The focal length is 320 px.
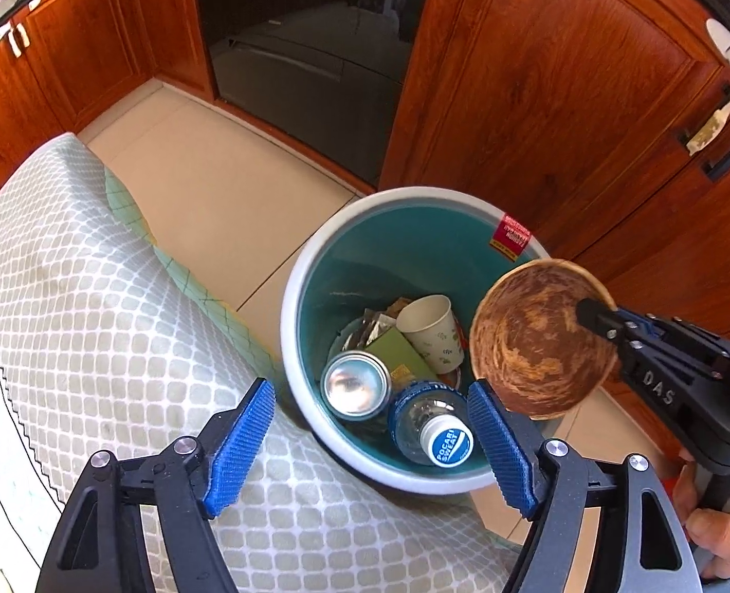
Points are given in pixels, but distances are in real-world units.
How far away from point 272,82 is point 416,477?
722mm

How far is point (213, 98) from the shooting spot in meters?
0.701

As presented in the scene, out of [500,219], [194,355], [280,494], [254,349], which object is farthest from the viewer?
[254,349]

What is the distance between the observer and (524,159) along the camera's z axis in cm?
35.7

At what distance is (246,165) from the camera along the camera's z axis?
2.440ft

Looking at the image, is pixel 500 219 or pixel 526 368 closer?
pixel 526 368

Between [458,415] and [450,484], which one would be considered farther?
[458,415]

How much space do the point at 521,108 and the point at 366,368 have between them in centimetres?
34.8

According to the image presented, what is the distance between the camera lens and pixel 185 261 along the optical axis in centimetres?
64.0

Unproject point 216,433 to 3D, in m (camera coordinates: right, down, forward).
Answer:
(-0.042, 0.039, 0.077)

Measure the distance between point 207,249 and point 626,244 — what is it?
2.598ft

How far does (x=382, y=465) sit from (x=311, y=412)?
54mm

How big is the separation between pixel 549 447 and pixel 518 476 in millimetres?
11

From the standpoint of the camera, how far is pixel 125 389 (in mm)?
114

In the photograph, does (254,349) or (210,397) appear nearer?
(210,397)

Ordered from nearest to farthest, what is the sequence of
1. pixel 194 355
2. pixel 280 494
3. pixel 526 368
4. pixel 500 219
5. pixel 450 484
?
pixel 280 494 → pixel 194 355 → pixel 450 484 → pixel 526 368 → pixel 500 219

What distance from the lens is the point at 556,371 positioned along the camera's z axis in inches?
7.06

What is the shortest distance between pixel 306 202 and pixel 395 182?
0.255 metres

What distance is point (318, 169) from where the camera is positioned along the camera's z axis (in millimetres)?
746

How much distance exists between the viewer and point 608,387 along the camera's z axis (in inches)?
22.05

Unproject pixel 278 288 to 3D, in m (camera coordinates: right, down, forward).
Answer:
(-0.181, -0.018, 0.648)

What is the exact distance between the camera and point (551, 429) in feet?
0.592

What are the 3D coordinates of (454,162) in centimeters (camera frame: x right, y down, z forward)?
(13.7, -20.8, 44.4)
